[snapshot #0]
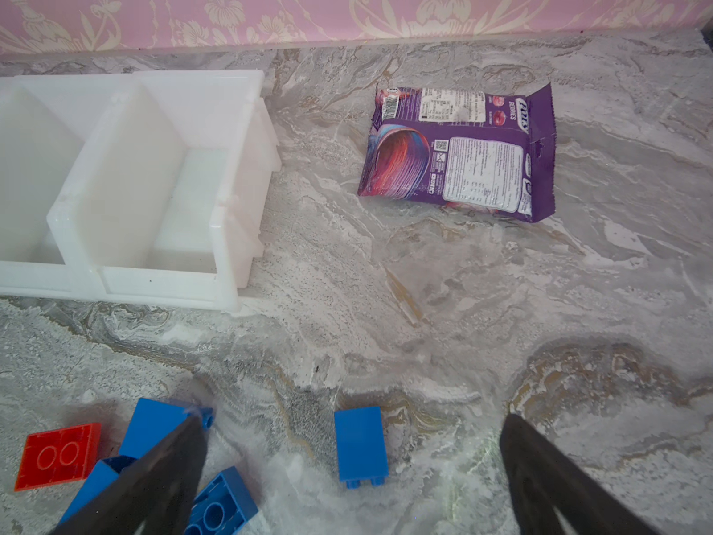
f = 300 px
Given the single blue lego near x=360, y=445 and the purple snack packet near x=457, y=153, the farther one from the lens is the purple snack packet.
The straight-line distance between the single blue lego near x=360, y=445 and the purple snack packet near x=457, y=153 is 22.6 centimetres.
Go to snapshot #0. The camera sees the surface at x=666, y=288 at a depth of 23.7 centimetres.
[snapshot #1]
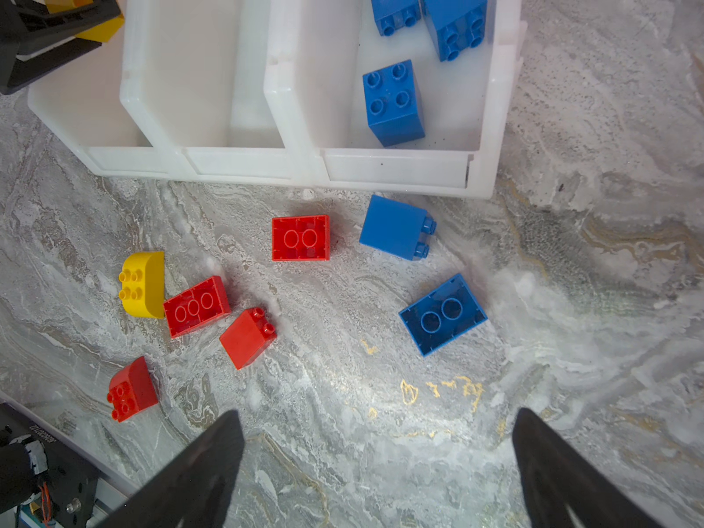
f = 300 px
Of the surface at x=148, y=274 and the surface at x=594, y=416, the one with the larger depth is the surface at x=148, y=274.
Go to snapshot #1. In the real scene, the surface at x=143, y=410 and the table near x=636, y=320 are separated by 40.9 centimetres, point to point.
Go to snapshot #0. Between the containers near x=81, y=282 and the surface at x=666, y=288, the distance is 44.9 centimetres.
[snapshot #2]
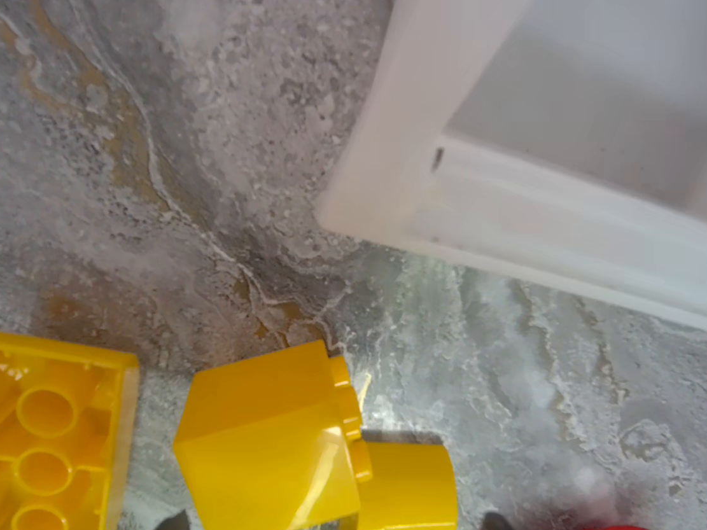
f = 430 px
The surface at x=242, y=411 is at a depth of 9.9 centimetres.
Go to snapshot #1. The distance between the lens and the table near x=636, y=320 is 16.4 centimetres.
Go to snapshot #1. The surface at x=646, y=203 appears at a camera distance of 16.2 centimetres.
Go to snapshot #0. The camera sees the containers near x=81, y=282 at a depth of 22.6 centimetres.
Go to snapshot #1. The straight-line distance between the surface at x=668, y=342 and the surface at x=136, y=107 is 36.7 centimetres.
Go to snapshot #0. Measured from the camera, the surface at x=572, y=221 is 26.2 centimetres away.
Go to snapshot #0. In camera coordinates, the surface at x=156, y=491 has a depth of 7.3 centimetres.
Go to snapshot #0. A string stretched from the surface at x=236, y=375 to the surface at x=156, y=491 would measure 16.9 centimetres.
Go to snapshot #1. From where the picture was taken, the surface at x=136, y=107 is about 21.6 centimetres away.
